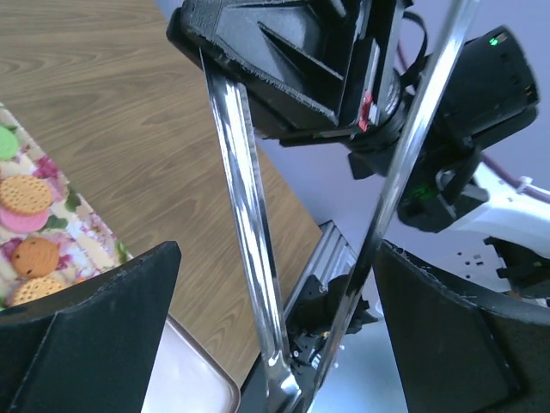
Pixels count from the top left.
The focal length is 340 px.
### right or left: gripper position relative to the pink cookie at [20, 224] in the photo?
right

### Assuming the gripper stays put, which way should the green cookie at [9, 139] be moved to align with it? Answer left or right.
right

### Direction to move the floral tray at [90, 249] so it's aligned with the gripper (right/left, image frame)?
right

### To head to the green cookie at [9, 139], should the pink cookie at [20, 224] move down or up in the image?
up

